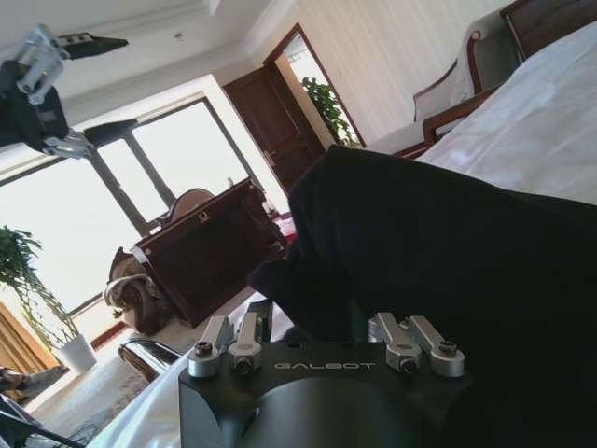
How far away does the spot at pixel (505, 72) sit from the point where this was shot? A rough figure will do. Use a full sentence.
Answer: The spot at pixel (505, 72) is at a depth of 2.8m.
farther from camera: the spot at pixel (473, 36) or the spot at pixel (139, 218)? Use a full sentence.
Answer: Between the spot at pixel (473, 36) and the spot at pixel (139, 218), the more distant from the lens is the spot at pixel (139, 218).
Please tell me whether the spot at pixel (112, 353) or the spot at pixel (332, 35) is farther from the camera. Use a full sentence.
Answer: Of the two, the spot at pixel (112, 353) and the spot at pixel (332, 35), the farther is the spot at pixel (332, 35).
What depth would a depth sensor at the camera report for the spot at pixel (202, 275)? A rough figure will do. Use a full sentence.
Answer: The spot at pixel (202, 275) sits 3.3m from the camera.
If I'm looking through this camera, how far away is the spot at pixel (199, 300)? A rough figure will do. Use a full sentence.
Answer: The camera is separated from the spot at pixel (199, 300) by 3.2m.
